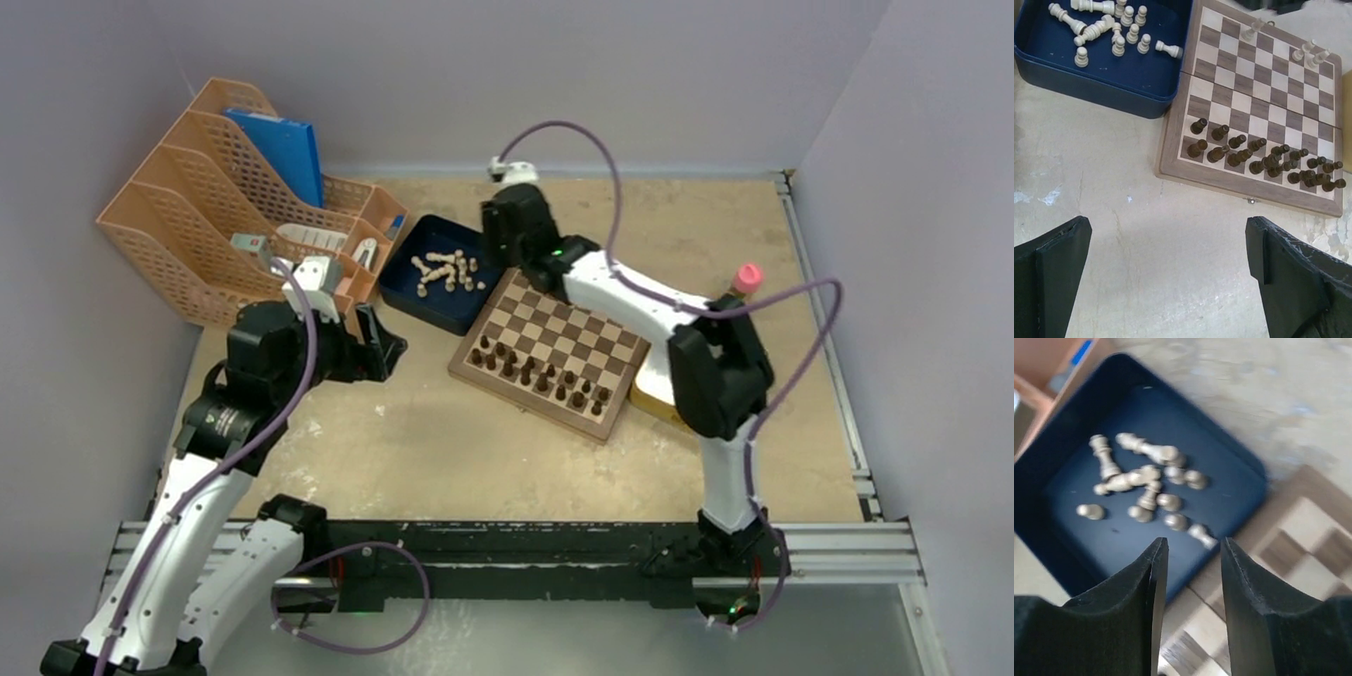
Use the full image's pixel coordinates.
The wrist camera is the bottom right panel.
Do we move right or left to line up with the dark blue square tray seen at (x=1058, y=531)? left
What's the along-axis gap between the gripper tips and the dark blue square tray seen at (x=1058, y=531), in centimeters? 10.1 centimeters
